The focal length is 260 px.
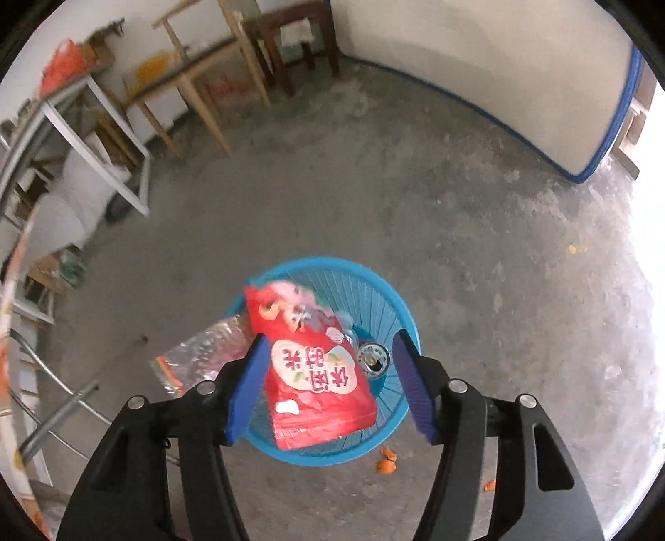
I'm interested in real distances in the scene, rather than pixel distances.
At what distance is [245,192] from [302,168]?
0.623 feet

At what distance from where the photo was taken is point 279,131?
0.844 metres

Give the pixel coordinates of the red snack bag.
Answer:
(317, 374)

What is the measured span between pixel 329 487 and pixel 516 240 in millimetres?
672

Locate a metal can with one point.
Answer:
[374,361]

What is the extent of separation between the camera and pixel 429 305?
47.9 cm

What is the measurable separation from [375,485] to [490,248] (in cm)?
54.9

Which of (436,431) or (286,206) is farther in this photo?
(286,206)

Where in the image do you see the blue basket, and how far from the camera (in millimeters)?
(391, 311), 282 millimeters

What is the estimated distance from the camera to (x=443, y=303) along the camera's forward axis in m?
0.474

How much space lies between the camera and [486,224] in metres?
0.517

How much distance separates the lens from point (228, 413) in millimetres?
69

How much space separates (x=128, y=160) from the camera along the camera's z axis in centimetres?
107.1

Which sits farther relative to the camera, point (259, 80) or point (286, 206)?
point (259, 80)

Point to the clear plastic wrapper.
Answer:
[198,359]

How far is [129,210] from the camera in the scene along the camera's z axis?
923 millimetres

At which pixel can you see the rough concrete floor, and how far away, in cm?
(457,234), 52.6 cm

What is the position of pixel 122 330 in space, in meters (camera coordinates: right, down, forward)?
(-0.693, 0.186, 0.635)

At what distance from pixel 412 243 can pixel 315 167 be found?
0.375m

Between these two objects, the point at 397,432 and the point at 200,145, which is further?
the point at 200,145

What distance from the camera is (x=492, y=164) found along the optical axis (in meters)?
0.586

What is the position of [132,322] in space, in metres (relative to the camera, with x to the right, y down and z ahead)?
(-0.635, 0.154, 0.636)
